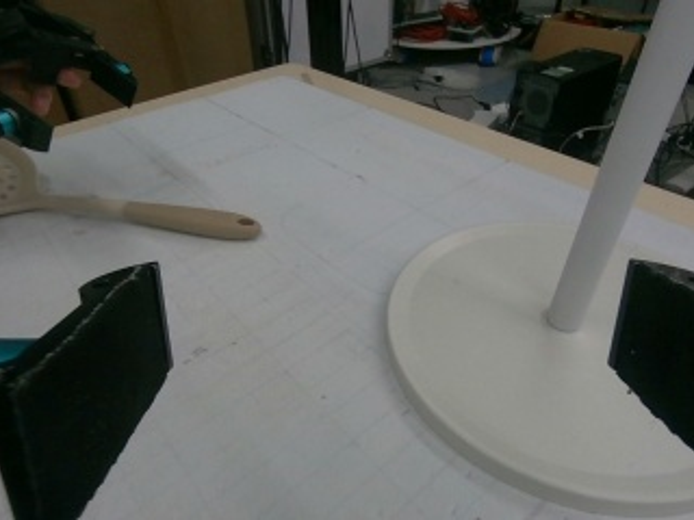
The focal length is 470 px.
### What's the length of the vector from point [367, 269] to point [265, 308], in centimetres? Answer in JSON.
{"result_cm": 8}

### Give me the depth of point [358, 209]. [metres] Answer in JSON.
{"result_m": 0.40}

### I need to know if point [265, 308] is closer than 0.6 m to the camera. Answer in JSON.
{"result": true}

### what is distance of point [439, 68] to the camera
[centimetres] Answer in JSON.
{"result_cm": 286}

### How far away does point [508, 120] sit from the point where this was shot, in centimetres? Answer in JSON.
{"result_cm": 177}

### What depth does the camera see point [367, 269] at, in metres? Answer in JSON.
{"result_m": 0.34}

